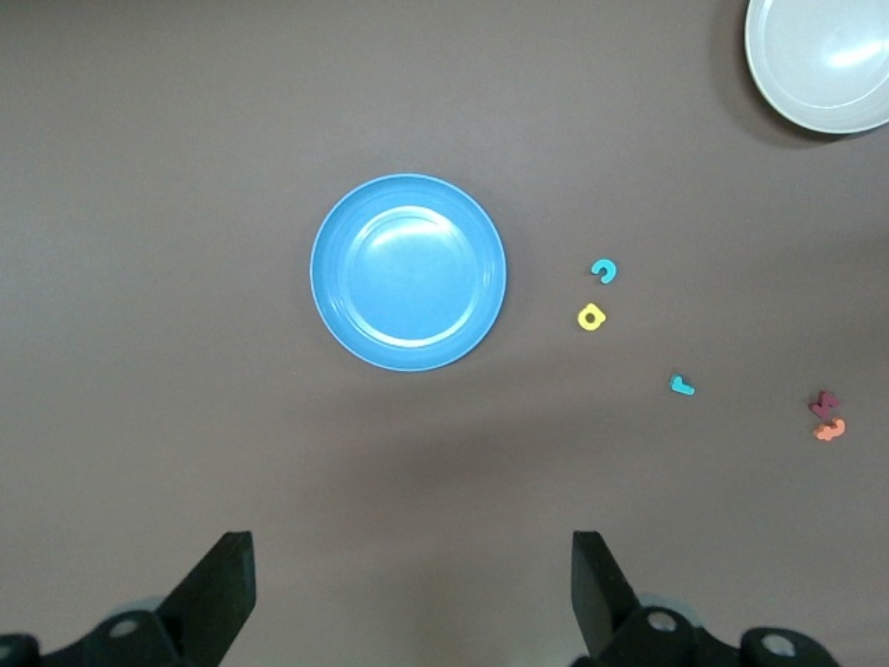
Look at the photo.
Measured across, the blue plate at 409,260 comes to 19.8 cm.
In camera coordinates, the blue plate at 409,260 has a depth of 55.8 cm.
